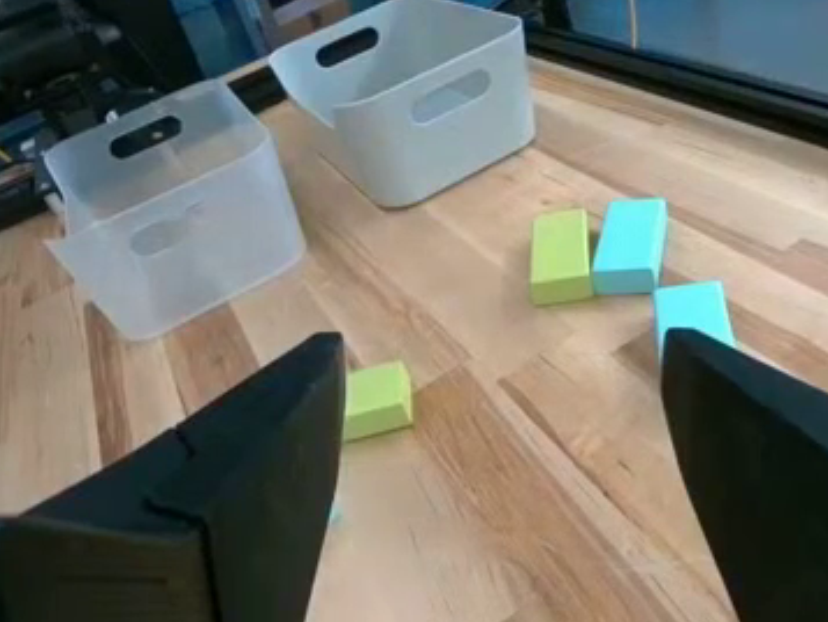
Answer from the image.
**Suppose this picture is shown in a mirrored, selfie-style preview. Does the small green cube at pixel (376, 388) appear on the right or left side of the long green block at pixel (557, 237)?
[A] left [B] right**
B

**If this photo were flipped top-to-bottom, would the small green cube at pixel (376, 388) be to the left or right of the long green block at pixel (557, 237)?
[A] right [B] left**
B

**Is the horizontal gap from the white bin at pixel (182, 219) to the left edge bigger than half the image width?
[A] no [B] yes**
A

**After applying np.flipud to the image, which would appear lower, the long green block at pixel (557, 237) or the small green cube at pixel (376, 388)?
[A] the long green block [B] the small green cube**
A

